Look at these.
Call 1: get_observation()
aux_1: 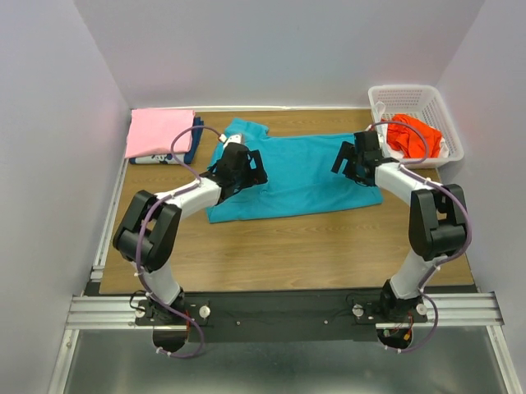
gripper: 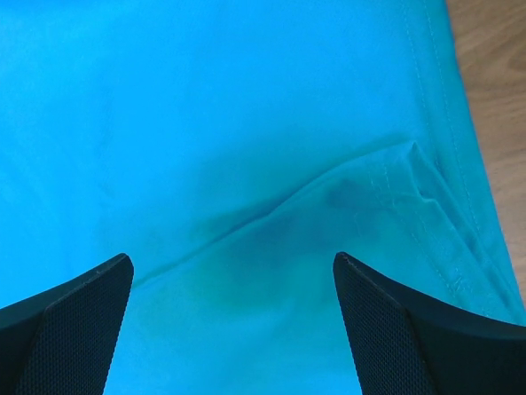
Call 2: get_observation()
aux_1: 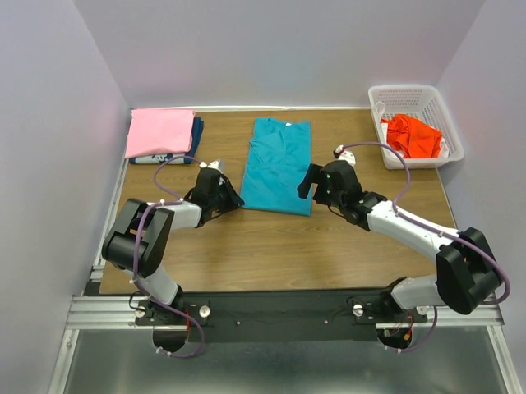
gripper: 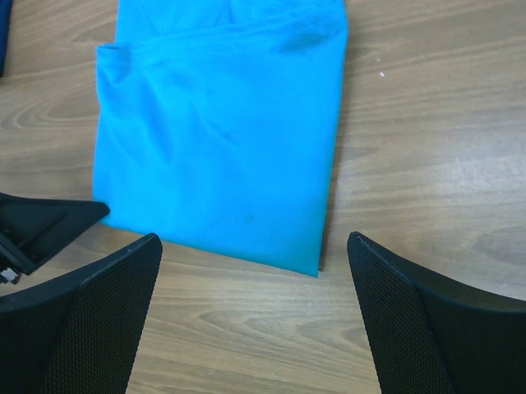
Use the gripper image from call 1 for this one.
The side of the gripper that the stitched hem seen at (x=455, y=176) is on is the right.
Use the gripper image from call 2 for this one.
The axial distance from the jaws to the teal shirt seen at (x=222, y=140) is 121mm.
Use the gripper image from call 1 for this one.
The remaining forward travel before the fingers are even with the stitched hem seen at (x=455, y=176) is 38mm.
